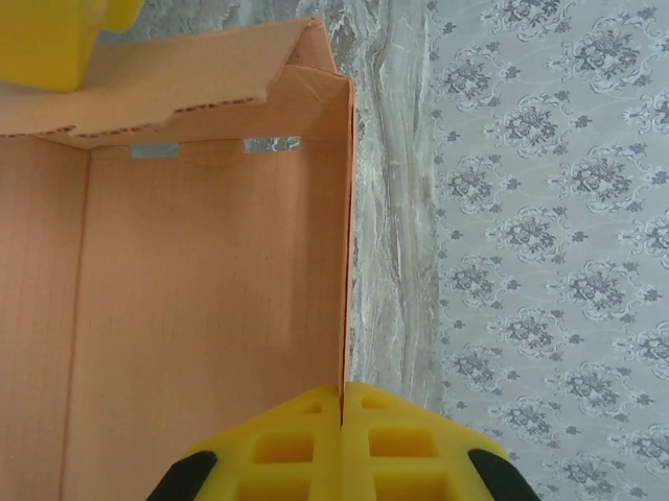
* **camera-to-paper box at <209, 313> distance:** 13.8cm.
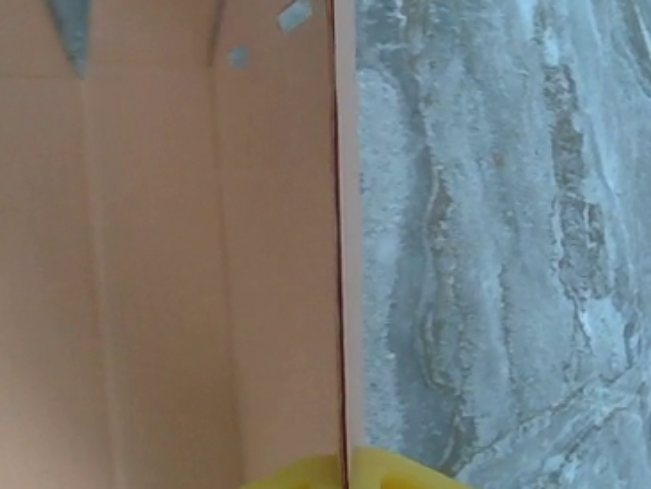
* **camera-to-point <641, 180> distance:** 37.2cm.
